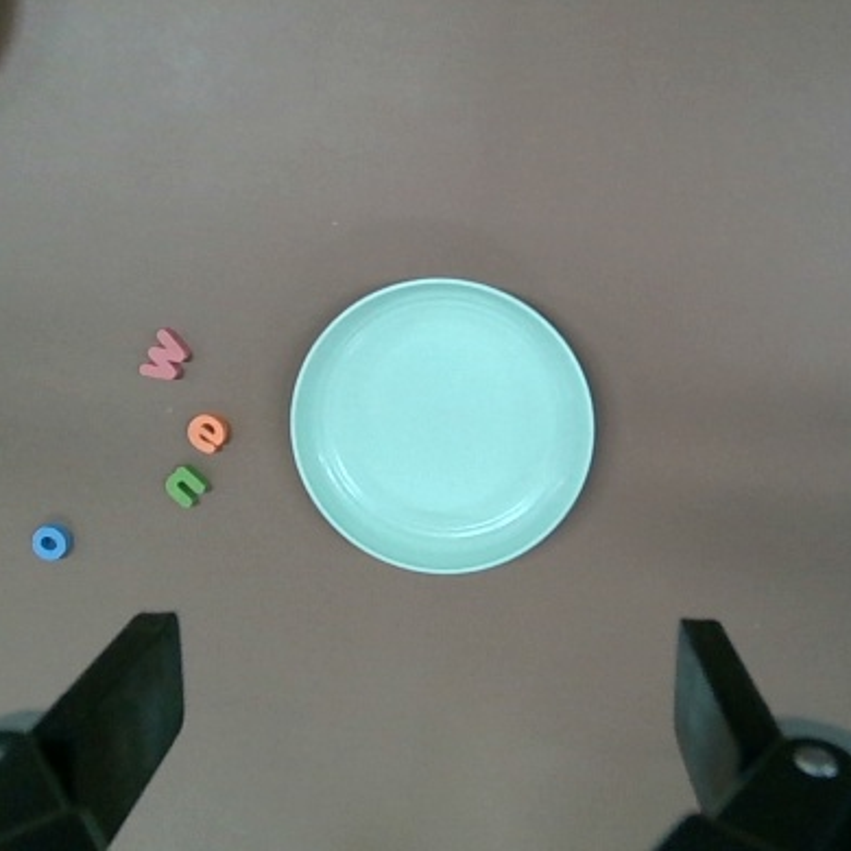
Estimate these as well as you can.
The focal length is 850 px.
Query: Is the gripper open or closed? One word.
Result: Open
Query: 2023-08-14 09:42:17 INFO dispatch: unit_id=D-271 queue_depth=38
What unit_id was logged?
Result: The logged unit_id was D-271.
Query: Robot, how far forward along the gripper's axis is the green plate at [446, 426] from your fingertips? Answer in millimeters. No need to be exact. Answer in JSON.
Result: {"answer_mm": 405}
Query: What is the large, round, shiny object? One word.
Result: Plate
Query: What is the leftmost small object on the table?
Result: A blue letter o
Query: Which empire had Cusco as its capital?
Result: Cusco was the capital of the Inca Empire.
